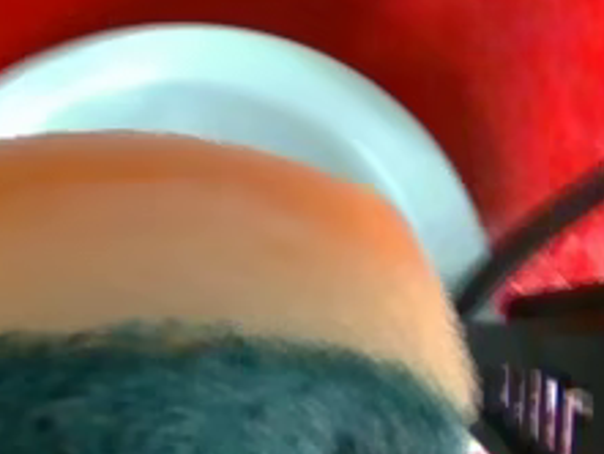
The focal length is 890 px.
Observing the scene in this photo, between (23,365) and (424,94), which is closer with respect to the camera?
(23,365)

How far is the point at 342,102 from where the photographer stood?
262 mm

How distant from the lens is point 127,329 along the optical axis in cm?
6.2

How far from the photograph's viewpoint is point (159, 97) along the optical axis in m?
0.24

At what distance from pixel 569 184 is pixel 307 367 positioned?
245 mm

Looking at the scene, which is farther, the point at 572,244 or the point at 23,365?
the point at 572,244

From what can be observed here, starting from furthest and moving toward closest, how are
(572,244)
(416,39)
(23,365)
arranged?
(572,244) > (416,39) > (23,365)

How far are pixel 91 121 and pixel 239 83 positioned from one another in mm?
43

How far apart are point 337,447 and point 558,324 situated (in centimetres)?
15.3

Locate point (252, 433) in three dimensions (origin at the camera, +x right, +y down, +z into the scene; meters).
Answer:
(-0.004, 0.016, 0.069)

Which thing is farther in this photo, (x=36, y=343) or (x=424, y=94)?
(x=424, y=94)

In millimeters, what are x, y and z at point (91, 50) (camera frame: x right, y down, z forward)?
(-56, -47, 231)

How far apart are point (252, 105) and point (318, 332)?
18.8 cm

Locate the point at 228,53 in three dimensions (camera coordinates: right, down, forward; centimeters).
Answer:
(-2.1, -4.8, 24.6)

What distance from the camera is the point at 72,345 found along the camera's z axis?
6.1 cm

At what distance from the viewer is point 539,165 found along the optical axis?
0.964 ft

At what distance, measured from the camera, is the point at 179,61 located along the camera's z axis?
0.24m

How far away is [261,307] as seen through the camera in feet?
0.22

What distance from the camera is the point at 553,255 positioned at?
0.30 metres

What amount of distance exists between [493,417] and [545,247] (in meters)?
0.08

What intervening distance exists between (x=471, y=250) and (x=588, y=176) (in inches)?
1.89

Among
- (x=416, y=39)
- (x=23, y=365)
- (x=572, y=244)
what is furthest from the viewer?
(x=572, y=244)

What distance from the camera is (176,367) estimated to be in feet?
0.21
